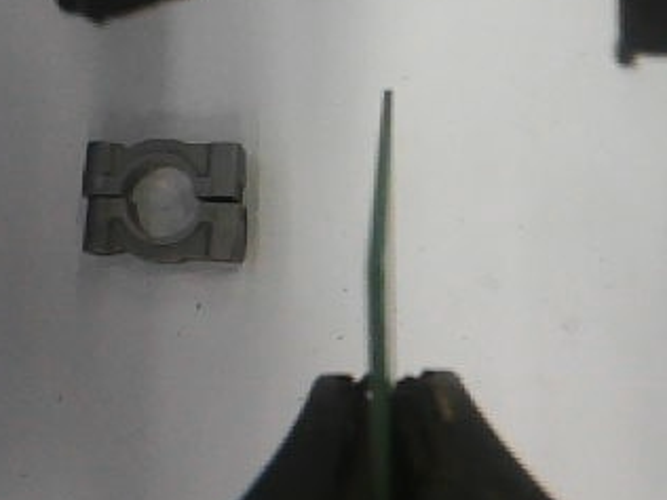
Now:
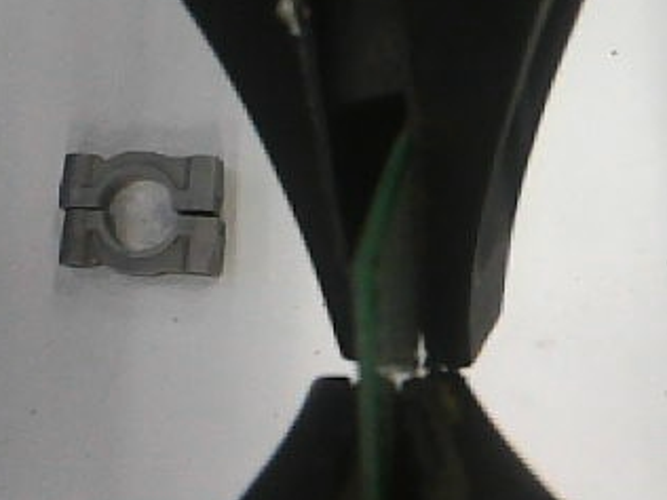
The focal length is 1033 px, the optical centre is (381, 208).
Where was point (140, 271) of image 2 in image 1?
[163, 258]
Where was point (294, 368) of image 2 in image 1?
[317, 353]
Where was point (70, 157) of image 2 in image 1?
[92, 145]
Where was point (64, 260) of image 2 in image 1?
[88, 248]
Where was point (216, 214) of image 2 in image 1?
[237, 200]
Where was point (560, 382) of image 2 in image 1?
[585, 365]
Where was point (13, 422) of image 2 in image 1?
[40, 410]
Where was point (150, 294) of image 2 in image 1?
[174, 281]
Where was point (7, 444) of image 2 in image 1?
[34, 431]
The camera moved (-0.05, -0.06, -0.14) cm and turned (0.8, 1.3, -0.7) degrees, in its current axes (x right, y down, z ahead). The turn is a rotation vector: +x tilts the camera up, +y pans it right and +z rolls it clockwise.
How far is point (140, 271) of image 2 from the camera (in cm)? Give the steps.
Same point in image 1: (163, 258)
Lens distortion: small
Corrected for the turn = (163, 258) rotated by (-0.8, -1.3, 0.7) degrees = (138, 270)
Shift in x = 138 - 140 = -2 px, too small to triangulate
Depth by eye ~ 33.3 cm
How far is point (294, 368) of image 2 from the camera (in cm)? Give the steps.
Same point in image 1: (317, 353)
Lens distortion: small
Corrected for the turn = (317, 353) rotated by (-0.8, -1.3, 0.7) degrees = (291, 367)
Shift in x = 291 - 294 = -3 px, too small to triangulate
Depth by eye ~ 33.3 cm
